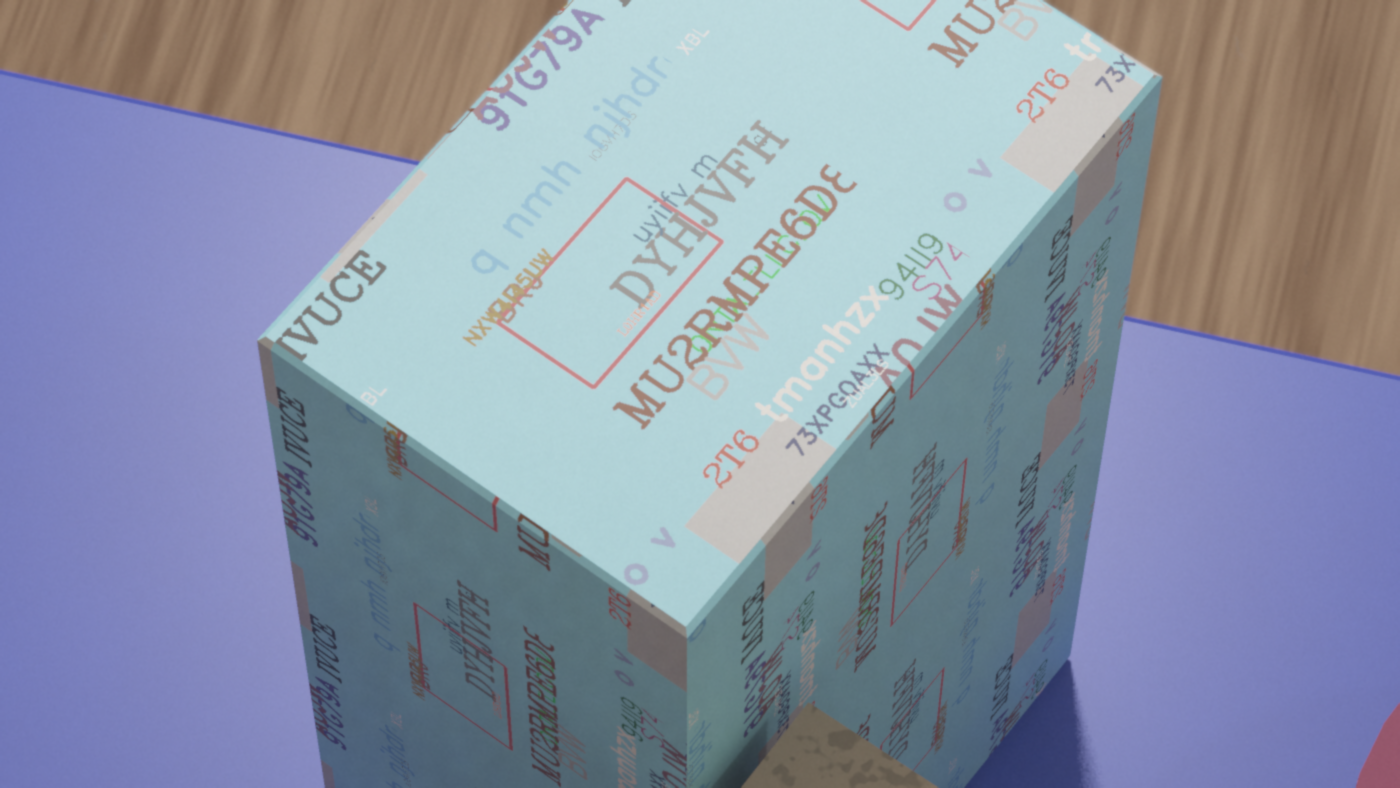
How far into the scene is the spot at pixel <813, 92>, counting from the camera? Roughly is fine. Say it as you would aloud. sixty-two centimetres
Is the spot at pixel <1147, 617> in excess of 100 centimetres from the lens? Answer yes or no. no
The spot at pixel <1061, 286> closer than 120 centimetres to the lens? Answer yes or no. yes
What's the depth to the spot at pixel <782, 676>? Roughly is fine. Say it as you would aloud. sixty-three centimetres
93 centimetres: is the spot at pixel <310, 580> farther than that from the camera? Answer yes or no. no
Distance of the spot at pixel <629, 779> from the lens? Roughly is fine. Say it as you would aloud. sixty-three centimetres
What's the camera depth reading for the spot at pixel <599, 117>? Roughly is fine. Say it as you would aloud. sixty-two centimetres
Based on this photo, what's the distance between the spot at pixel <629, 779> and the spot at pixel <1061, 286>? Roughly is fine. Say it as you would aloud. eight centimetres
